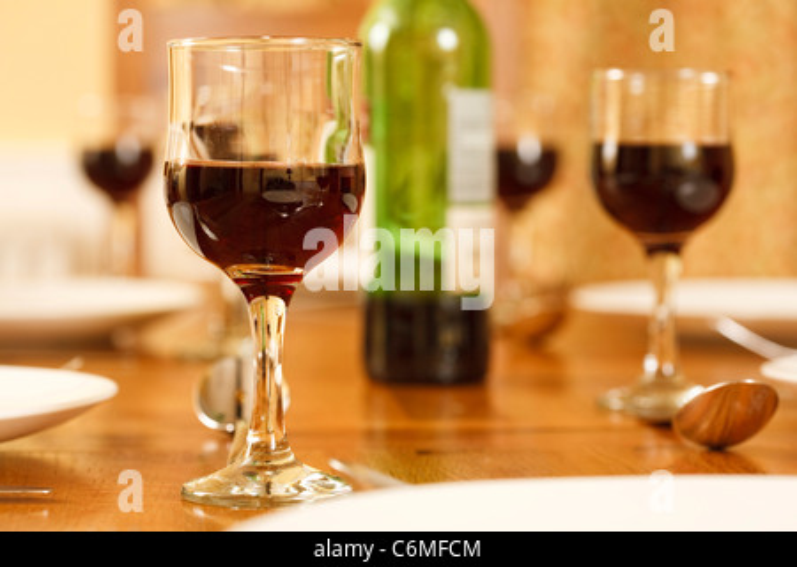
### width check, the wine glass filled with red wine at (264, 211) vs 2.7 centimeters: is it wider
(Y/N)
Y.

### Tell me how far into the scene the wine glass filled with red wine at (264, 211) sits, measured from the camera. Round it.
Approximately 74 centimeters.

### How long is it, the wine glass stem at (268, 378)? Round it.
Approximately 6 centimeters.

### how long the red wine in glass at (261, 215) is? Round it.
Approximately 7 centimeters.

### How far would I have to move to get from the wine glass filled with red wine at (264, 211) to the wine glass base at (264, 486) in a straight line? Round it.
Approximately 10 centimeters.

